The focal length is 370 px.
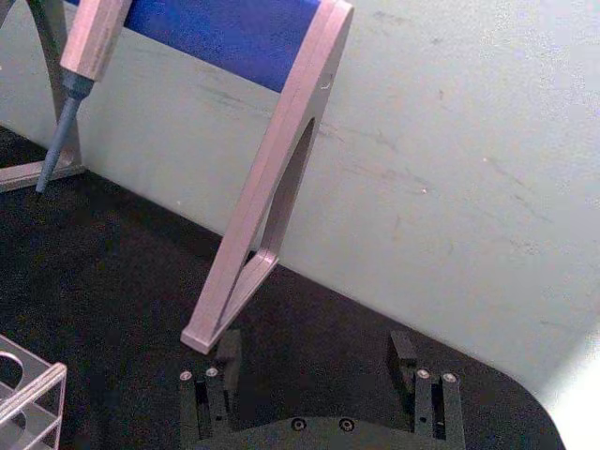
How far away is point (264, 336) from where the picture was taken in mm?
339

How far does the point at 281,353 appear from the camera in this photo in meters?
0.328

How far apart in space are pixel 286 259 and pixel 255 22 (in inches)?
10.63

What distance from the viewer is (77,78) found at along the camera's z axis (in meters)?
0.267

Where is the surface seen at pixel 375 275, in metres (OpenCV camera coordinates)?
(0.090, 0.058, 0.431)

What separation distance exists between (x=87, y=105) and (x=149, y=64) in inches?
4.31

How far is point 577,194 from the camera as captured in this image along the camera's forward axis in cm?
34.7

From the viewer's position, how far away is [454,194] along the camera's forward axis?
0.377m

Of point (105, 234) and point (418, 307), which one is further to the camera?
point (418, 307)

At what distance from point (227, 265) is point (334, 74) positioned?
0.558 feet

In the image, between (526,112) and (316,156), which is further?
(316,156)

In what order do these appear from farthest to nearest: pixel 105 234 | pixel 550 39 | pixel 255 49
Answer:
pixel 105 234 → pixel 550 39 → pixel 255 49

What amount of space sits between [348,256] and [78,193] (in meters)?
0.328

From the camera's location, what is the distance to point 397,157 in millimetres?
381

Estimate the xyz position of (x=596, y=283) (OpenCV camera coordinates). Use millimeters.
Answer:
(302, 59, 369)

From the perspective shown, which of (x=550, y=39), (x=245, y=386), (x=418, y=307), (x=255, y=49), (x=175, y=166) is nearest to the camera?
(x=255, y=49)

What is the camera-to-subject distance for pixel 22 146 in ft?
1.588

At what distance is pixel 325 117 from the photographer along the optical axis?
0.387 metres

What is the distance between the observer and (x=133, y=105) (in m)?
0.446

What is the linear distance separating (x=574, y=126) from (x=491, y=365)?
0.892 ft

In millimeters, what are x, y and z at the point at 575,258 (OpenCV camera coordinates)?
(278, 33, 366)

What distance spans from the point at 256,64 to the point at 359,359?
27.8cm
